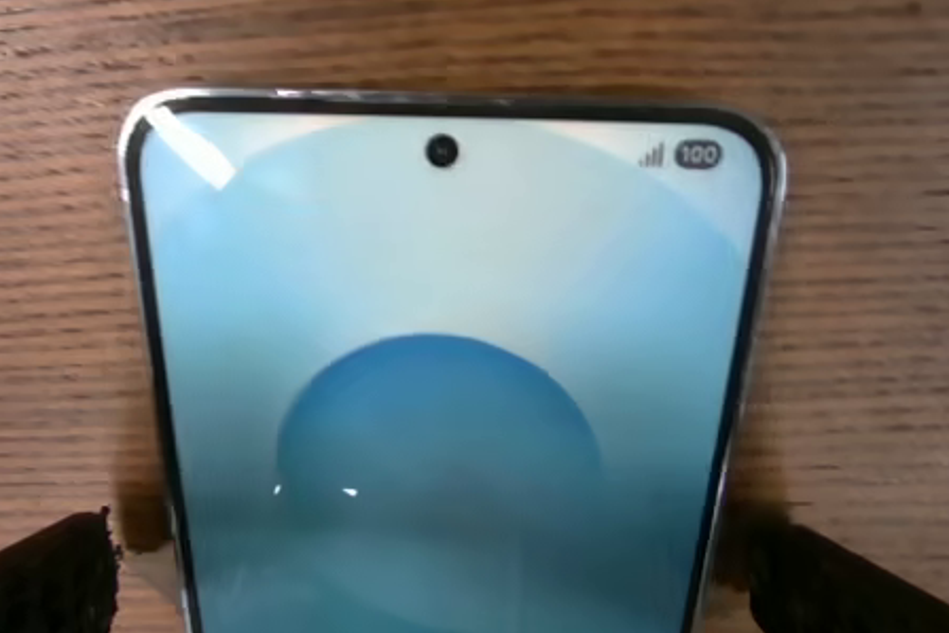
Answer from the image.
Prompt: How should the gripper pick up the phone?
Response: Grip it gently by its side edges and avoid pressing on the screen.

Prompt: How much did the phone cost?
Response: Can't tell from the photo.

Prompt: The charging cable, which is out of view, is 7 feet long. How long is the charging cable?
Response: 7 feet.

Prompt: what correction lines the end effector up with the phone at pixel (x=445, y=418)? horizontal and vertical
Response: right by 1 mm, up by 21 mm

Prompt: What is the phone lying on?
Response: A brown wooden surface.

